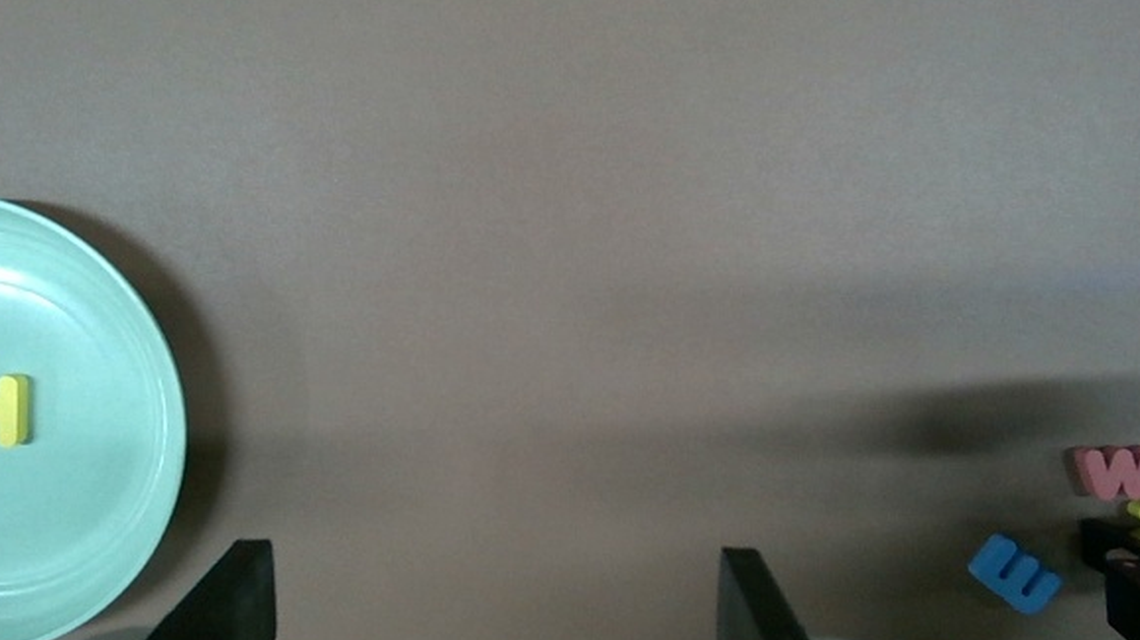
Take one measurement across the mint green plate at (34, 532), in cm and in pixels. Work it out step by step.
Actual size ~ 17.9 cm
Edges: (47, 221), (47, 639)
Apparent size = 639 - 221 = 418 px
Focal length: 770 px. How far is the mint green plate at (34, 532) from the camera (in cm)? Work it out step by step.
Depth = focal length * actual size / apparent size = 770 * 17.9 / 418 = 33.0 cm
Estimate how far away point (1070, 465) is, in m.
0.357
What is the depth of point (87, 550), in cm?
33.7
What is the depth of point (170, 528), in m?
0.347
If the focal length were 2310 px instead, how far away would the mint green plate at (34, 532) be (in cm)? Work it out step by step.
Depth = focal length * actual size / apparent size = 2310 * 17.9 / 418 = 98.9 cm
